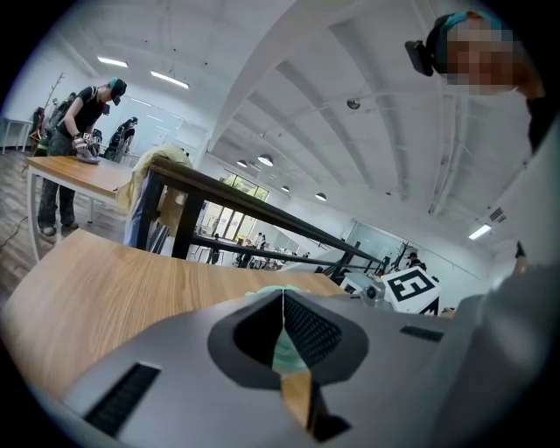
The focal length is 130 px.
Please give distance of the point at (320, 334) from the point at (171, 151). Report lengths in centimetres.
55.2 centimetres
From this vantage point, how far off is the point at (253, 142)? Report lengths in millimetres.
4802 millimetres
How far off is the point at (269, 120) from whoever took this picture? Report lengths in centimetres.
334.1 centimetres
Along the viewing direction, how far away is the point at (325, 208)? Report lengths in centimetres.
605.2 centimetres
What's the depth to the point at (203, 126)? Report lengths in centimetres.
322.5 centimetres
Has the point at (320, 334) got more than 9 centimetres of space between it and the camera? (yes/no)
No
